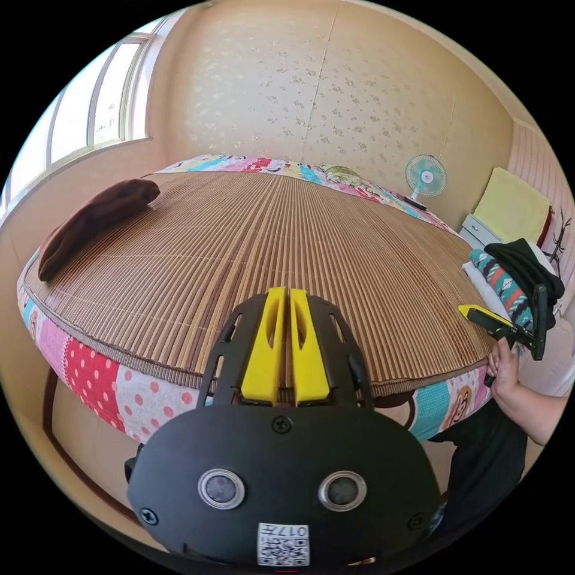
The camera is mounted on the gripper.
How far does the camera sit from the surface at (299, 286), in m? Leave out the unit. 0.270
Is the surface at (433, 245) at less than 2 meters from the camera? yes
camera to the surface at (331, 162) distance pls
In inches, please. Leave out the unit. 57.6
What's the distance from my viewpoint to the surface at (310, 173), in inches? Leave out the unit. 44.6
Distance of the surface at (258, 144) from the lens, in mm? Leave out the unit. 1357
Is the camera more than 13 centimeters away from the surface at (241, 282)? yes
